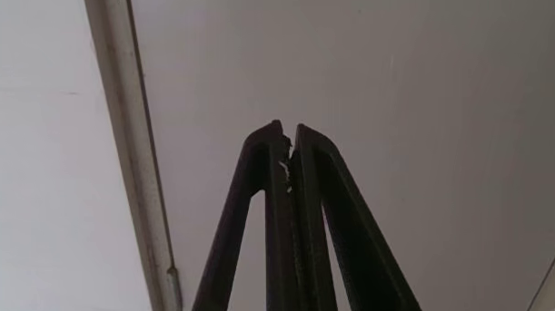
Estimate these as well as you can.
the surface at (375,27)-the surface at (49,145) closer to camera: the surface at (375,27)
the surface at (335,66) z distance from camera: 60.5 cm
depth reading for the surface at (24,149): 67.1 cm
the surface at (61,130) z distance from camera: 64.8 cm
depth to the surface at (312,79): 61.7 cm
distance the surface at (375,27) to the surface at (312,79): 8.3 cm
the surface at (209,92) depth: 63.9 cm
